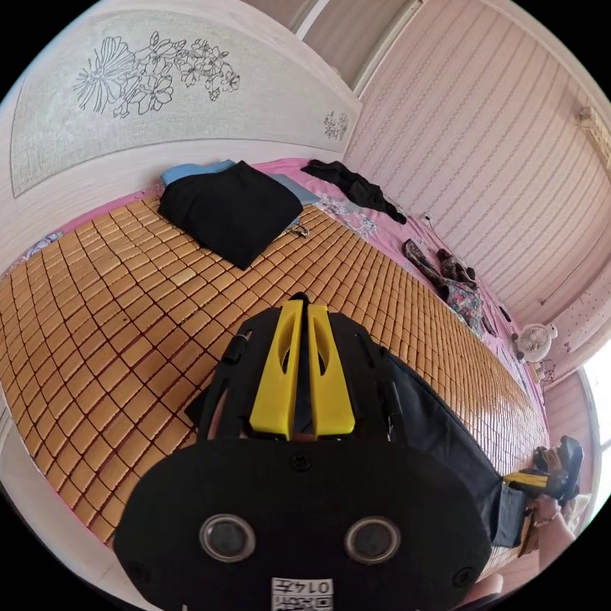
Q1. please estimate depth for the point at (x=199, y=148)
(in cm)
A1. I'd estimate 50.2 cm.

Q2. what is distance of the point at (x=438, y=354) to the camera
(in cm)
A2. It's 52.4 cm away.

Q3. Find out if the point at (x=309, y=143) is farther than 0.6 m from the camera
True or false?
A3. true

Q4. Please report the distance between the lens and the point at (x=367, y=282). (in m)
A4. Close to 0.593 m.

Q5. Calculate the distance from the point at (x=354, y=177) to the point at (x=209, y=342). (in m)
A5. I get 1.388 m.

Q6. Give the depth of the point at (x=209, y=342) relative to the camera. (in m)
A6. About 0.296 m from the camera.

